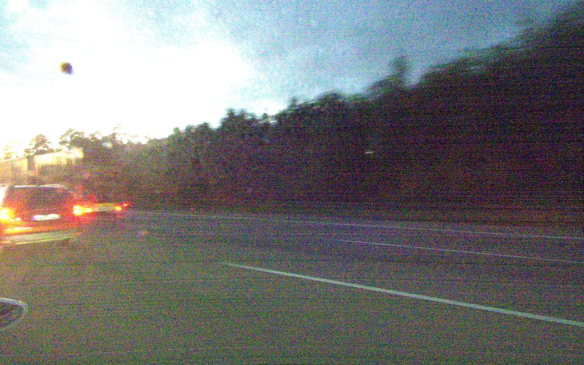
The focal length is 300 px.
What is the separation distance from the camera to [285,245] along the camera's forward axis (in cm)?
827

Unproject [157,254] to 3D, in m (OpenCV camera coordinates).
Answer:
(-3.25, 1.54, 7.18)

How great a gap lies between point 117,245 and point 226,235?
10.3 feet

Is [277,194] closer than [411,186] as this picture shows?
No

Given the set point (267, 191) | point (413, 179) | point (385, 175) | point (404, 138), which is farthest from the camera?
point (267, 191)

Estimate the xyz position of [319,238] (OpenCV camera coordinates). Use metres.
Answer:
(0.87, 1.54, 9.54)

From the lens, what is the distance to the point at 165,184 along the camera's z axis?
62420mm

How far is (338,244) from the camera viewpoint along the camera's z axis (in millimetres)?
8405

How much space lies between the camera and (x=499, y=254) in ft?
23.1

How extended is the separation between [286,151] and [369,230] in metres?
33.5

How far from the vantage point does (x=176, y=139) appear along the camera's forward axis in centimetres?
6087

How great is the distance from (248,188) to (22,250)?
134 feet

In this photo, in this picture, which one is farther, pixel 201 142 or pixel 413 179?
pixel 201 142

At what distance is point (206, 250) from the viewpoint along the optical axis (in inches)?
301

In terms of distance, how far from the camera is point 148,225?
12.9 m

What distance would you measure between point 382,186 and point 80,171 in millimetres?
24449

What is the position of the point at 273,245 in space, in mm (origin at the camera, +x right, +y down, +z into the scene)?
(-513, 1517, 8221)

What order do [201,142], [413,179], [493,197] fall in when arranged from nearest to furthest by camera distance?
[493,197] < [413,179] < [201,142]

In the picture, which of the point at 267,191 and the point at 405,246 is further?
the point at 267,191

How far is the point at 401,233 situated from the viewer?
1048cm

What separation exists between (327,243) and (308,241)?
60cm

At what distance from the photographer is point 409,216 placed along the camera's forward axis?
1665 cm

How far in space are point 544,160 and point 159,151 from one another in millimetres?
56753
